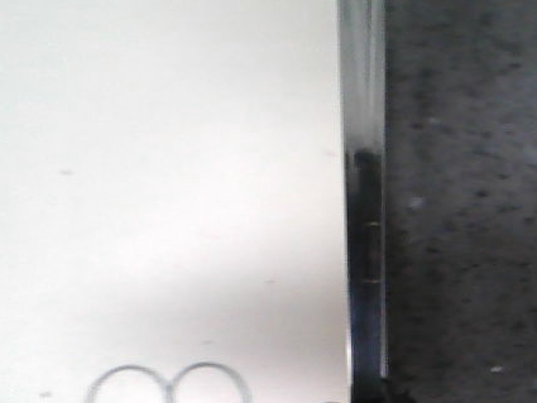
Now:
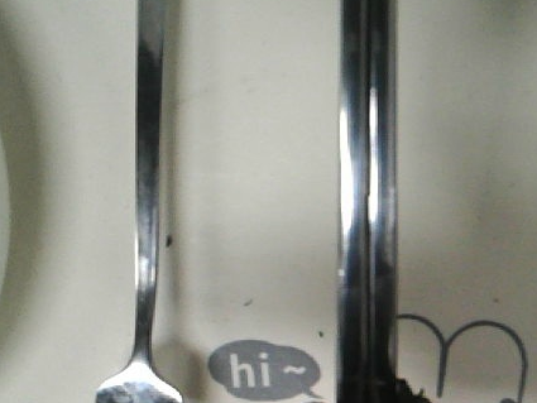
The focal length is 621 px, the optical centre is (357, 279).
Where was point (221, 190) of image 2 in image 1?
out of view
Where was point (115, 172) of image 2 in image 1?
out of view
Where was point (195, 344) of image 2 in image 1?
out of view
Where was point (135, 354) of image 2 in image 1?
out of view
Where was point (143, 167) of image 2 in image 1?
out of view
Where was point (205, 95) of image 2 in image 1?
out of view
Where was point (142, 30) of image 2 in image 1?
out of view
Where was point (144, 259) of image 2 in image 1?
out of view
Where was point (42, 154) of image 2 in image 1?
out of view
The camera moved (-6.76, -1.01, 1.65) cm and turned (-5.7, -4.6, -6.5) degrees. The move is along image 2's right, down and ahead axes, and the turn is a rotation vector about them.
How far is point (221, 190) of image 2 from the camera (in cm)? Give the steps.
Same point in image 1: out of view, so can't triangulate
Estimated depth ~ 16.9 cm
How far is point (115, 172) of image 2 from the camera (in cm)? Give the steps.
Same point in image 1: out of view, so can't triangulate
Estimated depth ~ 17.0 cm
